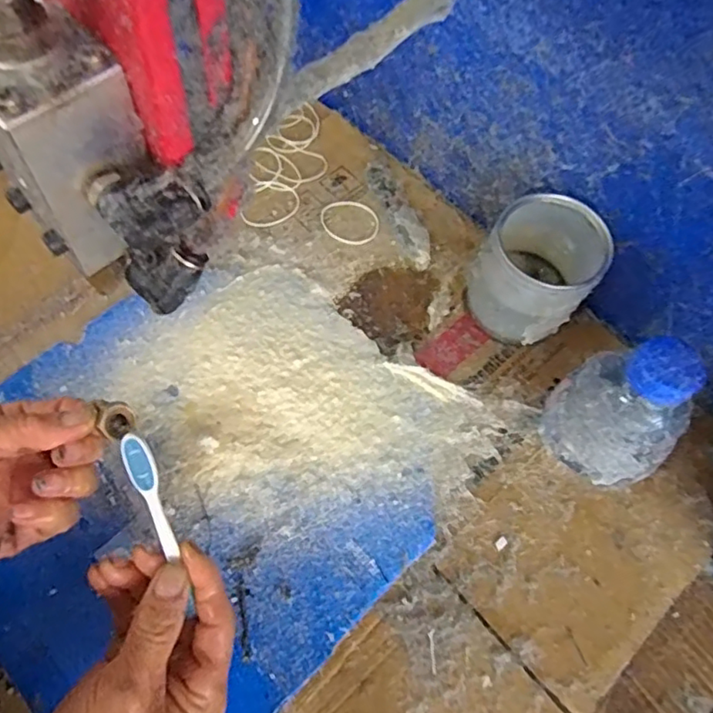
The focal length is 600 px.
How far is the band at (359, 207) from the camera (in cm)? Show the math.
Edges: (320, 223), (380, 223)
Real span: about 5.4 cm
Span in the image = 380 - 320 = 60 px
Depth = focal length * real span / span in the image = 600 * 5.4 / 60 = 54.0 cm
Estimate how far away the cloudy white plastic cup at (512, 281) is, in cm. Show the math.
Edges: (590, 207), (484, 331)
Real span: about 12.7 cm
Span in the image = sqrt((590 - 484)^2 + (331 - 207)^2) = 163 px
Depth = focal length * real span / span in the image = 600 * 12.7 / 163 = 46.7 cm
